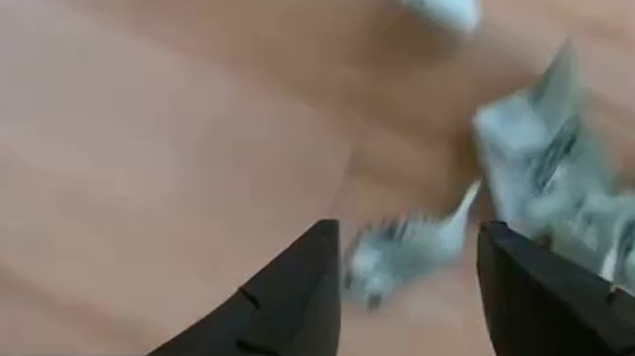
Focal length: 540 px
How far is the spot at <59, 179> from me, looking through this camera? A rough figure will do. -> 155 mm.
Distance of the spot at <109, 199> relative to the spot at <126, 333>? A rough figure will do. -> 40 mm.
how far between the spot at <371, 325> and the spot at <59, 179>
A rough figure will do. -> 96 mm.
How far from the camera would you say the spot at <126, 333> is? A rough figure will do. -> 163 mm.
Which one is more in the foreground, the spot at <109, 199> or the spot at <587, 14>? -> The spot at <587, 14>.
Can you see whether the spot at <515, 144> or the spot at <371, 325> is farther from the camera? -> The spot at <371, 325>.
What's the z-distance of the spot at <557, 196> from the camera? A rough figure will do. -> 137 mm.
